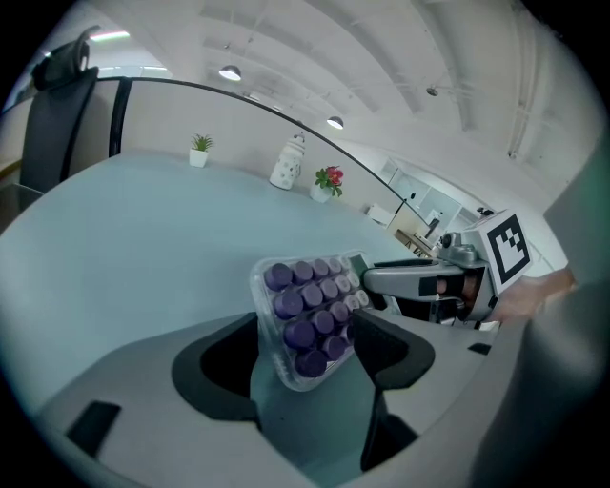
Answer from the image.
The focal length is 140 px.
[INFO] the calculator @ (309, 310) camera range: 4.2 in
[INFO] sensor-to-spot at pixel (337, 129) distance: 181.0 in
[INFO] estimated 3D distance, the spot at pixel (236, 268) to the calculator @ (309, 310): 3.8 in
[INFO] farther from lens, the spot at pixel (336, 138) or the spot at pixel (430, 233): the spot at pixel (336, 138)
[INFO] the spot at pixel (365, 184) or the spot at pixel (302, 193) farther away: the spot at pixel (365, 184)
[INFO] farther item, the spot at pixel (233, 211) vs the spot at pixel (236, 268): the spot at pixel (233, 211)
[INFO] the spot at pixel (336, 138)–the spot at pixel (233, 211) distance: 241.2 in
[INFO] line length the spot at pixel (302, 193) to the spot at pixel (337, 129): 232.0 in
